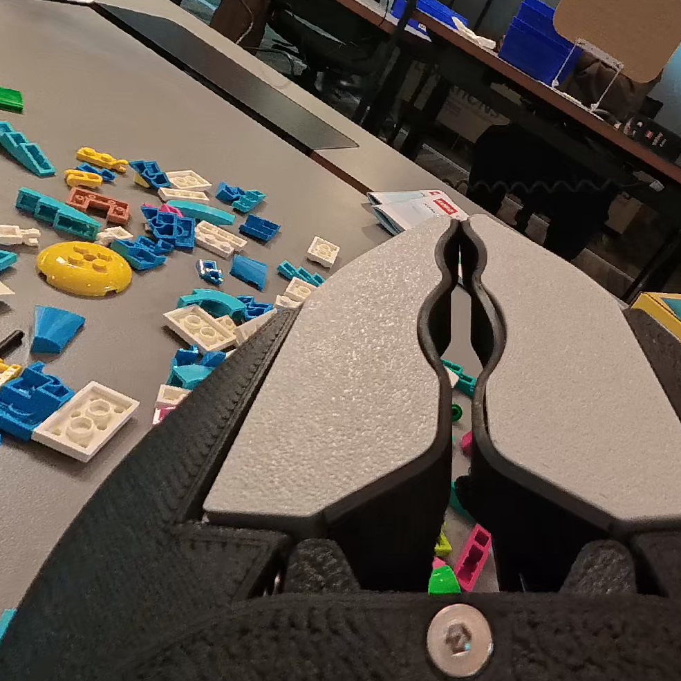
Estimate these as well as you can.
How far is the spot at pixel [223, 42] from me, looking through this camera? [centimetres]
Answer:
64.2 centimetres
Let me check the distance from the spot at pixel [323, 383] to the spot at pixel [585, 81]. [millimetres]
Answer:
1731 millimetres
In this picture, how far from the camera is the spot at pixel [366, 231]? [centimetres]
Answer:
39.3 centimetres
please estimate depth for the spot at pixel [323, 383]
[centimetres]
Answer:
8.4 centimetres
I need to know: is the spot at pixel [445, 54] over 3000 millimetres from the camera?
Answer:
no
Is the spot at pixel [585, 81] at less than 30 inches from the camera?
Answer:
no
